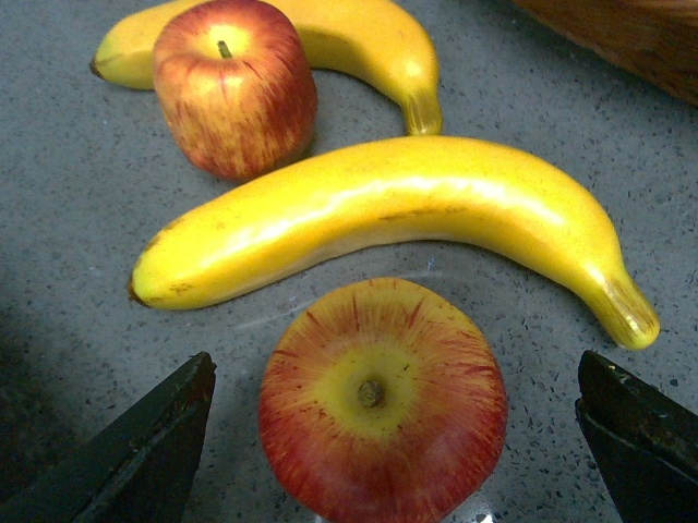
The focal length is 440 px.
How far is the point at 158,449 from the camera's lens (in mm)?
75

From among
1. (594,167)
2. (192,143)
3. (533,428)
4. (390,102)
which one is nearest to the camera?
(533,428)

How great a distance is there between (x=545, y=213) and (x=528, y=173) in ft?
0.052

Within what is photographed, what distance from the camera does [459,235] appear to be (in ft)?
0.557

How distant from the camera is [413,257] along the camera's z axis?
185mm

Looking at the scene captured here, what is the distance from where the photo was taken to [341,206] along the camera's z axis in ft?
0.524

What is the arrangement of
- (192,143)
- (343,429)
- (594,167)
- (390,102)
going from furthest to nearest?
(390,102) > (594,167) > (192,143) > (343,429)

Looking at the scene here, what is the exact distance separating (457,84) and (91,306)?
0.208 m

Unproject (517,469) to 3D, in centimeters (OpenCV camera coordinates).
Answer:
(5.8, 6.9, 14.8)

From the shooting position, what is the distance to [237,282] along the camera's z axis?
6.49 inches

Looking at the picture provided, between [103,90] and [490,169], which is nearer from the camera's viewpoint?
[490,169]

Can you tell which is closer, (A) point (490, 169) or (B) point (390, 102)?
(A) point (490, 169)

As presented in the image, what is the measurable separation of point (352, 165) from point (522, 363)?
9.8 cm

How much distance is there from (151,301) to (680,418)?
0.160 metres

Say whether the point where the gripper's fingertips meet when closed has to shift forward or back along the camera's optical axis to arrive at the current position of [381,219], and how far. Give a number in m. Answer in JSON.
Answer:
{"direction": "forward", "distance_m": 0.061}

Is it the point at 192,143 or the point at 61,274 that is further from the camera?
the point at 61,274

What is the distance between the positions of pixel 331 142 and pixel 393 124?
0.032 m

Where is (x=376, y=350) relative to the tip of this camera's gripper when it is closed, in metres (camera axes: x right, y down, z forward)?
(-0.002, 0.000, 0.010)

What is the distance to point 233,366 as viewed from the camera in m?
0.172

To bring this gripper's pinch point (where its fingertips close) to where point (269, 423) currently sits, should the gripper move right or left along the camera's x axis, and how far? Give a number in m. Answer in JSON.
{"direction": "left", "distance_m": 0.028}

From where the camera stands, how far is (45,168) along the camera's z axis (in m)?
0.229

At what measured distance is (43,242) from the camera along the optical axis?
20.7cm

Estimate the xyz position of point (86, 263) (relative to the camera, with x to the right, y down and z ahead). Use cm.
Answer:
(-12.1, -0.2, 19.9)

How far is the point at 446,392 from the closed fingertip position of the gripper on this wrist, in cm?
1.7

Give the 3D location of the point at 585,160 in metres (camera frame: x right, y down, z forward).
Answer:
(0.109, -0.050, 0.200)

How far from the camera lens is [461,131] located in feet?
0.698

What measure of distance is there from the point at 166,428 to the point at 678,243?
0.201 metres
